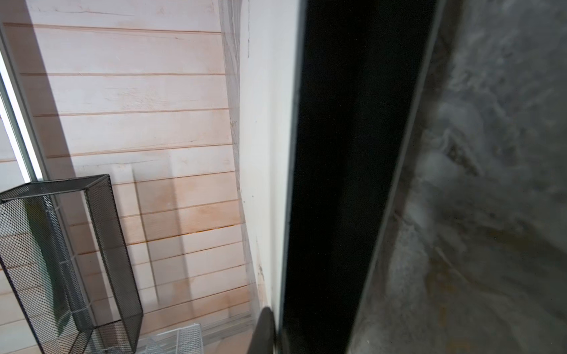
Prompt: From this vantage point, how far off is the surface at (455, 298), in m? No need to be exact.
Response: ~0.09 m

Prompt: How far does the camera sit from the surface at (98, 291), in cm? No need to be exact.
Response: ~51 cm

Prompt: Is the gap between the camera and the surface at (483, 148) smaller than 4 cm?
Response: no

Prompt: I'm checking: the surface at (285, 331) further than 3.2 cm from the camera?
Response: yes

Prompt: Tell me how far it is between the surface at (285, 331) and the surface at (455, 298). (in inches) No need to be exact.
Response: ~3 in

